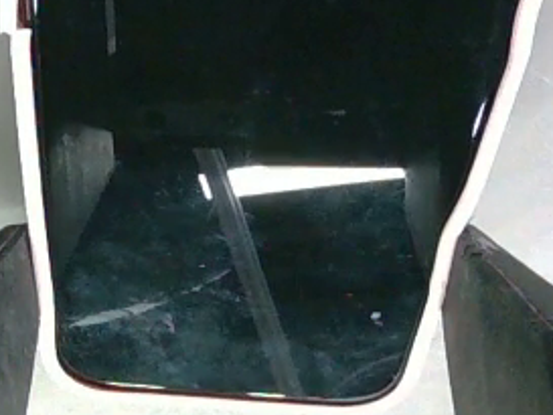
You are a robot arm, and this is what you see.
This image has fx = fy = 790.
Of the two, the spot at (x=43, y=243) and the spot at (x=175, y=11), which is closest to the camera?
The spot at (x=175, y=11).
Distance of the phone at (x=248, y=63) from the lens?
Roughly 4.7 inches.
what is distance of the spot at (x=88, y=120) to the camera
Roughly 4.9 inches.
Where along the depth axis is the spot at (x=440, y=169), counting from the camera?
Roughly 5.2 inches.
